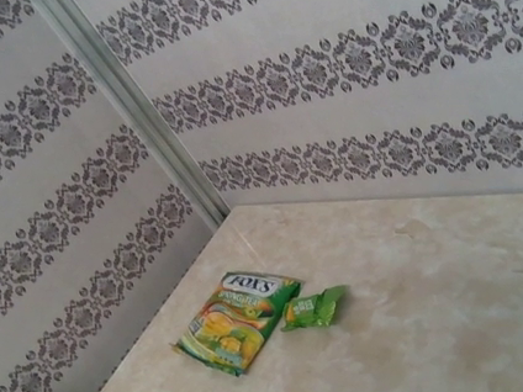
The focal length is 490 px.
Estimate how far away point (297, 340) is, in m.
0.572
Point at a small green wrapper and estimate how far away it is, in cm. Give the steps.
Location: (312, 311)
Edge pixels: (310, 296), (319, 326)
Span in pixels = sqrt((319 - 310)^2 + (326 - 296)^2) = 31 px
Actual span: about 3.8 cm
Distance from the camera = focal length * actual span / span in pixels = 490 * 3.8 / 31 = 60.1 cm
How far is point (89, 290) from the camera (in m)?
0.766
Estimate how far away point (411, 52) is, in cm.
49.2
